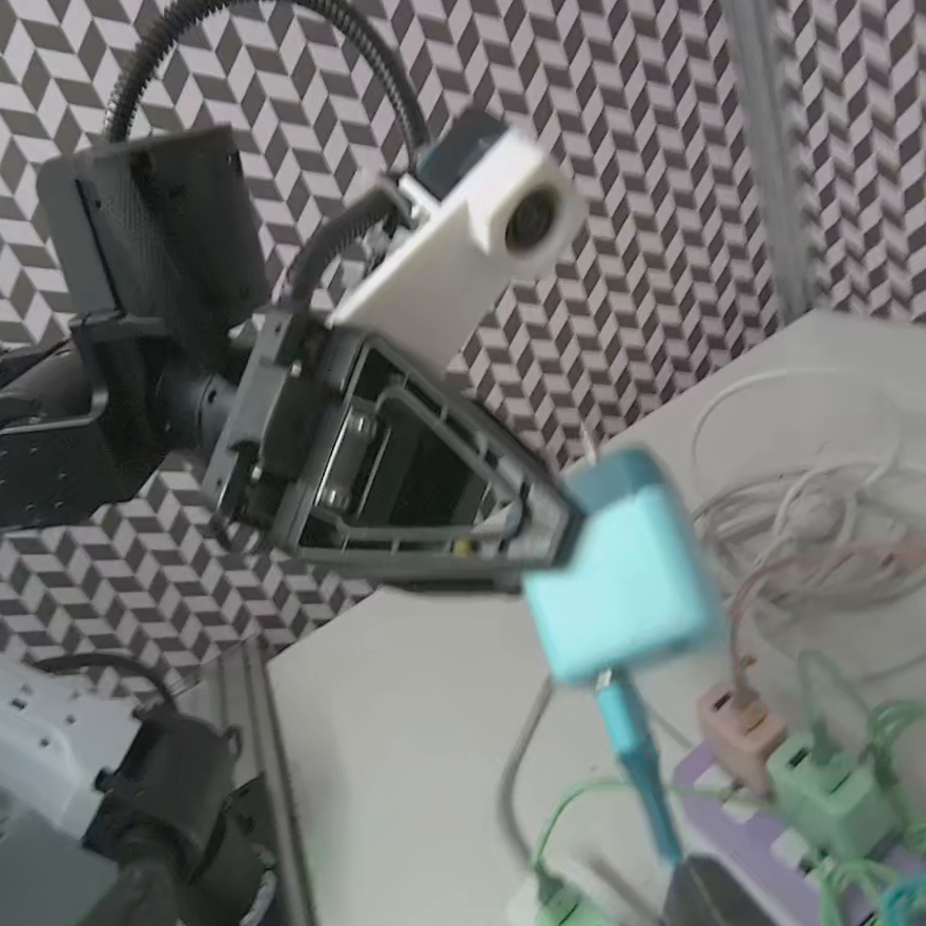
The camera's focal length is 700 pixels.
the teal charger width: 4.2 centimetres.
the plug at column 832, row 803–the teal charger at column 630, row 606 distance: 20.1 centimetres.
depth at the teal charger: 16.6 centimetres.
